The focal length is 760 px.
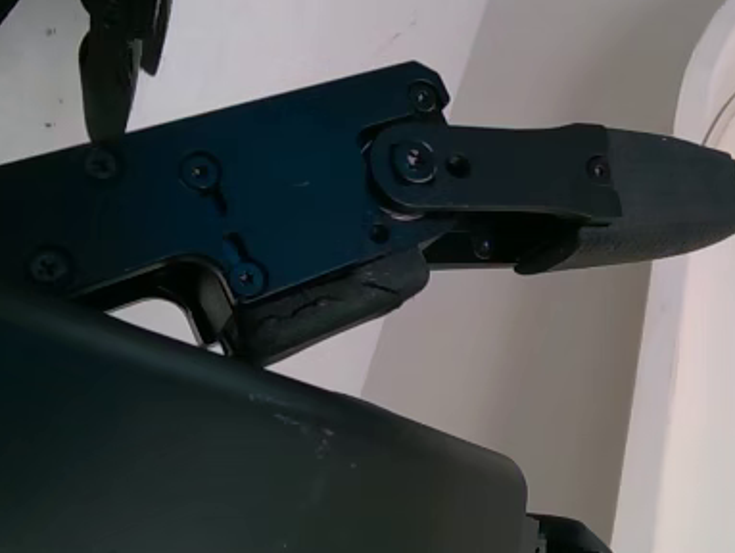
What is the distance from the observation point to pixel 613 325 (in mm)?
1011

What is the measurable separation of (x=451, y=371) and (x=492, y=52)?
0.551 m

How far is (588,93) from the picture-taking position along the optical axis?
116.4 cm

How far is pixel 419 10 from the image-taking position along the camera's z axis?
692 millimetres

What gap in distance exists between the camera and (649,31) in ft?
3.816

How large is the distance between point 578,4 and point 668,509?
0.824m

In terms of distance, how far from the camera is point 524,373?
1033 millimetres

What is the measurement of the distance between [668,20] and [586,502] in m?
0.764

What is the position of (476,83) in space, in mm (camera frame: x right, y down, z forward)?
(183, -321, 1240)

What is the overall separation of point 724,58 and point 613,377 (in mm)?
437

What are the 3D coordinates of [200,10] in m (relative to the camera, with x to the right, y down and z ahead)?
(-0.085, -0.137, 0.403)

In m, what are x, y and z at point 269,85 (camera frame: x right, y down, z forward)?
(-0.059, -0.119, 0.480)

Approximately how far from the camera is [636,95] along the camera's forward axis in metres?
1.132

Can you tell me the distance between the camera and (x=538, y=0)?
1.261m

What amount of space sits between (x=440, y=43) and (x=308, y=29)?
0.283 meters

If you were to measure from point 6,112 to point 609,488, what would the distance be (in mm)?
836

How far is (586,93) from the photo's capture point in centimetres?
116.6

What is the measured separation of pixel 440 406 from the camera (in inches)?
41.64

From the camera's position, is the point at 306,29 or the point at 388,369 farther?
the point at 388,369
